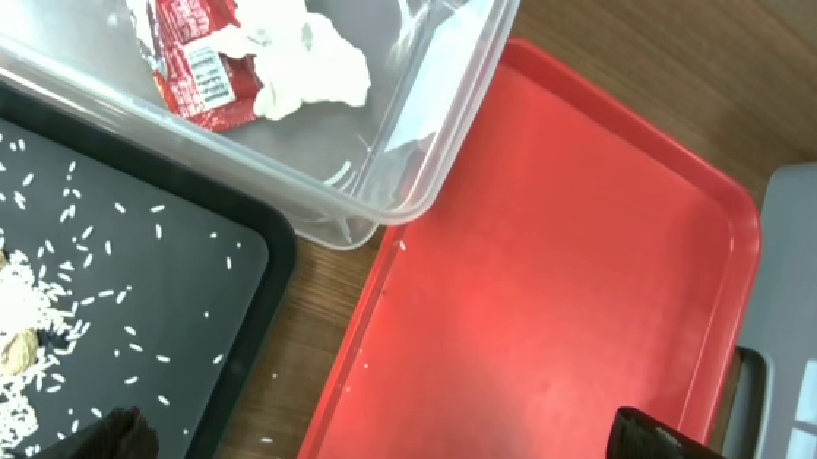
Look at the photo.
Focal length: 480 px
(1) What horizontal-and-vertical displacement aligns the gripper with the red wrapper?
Solution: left: 3.5 inches, up: 1.9 inches
(2) In 3D, how far are the fingertips from the red tray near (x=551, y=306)?
Solution: 10.4 inches
(3) How far in the gripper's pointing direction does the red wrapper lie beyond the fingertips?
Solution: 7.4 inches
